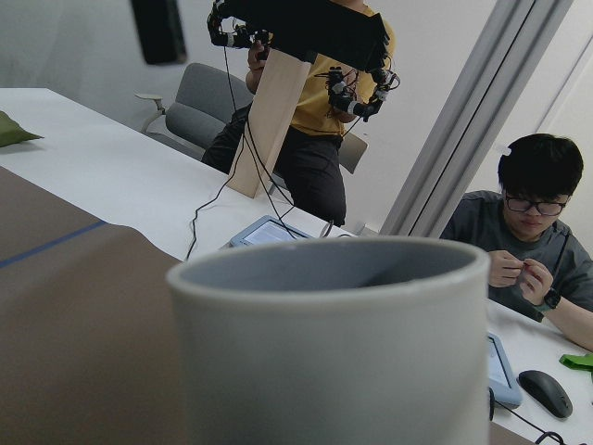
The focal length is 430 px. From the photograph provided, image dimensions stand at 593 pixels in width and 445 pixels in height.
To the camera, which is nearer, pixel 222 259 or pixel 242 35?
pixel 222 259

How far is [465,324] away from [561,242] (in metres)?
1.34

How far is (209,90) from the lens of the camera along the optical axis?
2415 mm

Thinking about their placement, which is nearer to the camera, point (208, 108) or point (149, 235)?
point (149, 235)

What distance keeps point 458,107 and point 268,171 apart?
827 mm

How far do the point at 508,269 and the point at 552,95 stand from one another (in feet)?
4.85

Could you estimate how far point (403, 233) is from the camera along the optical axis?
0.49 m

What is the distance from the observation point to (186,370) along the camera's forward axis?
114 mm

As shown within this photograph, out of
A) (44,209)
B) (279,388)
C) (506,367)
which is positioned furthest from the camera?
(506,367)

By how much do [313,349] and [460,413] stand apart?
4.7 cm

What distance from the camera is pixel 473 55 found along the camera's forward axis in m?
0.42

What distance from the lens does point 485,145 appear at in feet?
1.45

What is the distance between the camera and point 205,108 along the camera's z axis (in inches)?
95.85

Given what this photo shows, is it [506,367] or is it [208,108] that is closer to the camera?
[506,367]

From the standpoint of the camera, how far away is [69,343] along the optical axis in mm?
421

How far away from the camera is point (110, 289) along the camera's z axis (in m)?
0.51

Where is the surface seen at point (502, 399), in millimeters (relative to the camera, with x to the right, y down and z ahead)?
(360, 313, 751)

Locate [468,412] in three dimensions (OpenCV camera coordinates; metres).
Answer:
(0.046, 0.051, 0.114)

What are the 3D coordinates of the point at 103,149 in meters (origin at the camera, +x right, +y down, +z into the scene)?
(-0.523, -0.192, 1.152)

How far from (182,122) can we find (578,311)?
2.05 meters

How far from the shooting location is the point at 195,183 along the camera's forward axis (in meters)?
1.18

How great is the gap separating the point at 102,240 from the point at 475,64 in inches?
20.12

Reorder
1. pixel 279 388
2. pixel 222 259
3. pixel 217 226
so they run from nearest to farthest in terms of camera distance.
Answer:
1. pixel 279 388
2. pixel 222 259
3. pixel 217 226
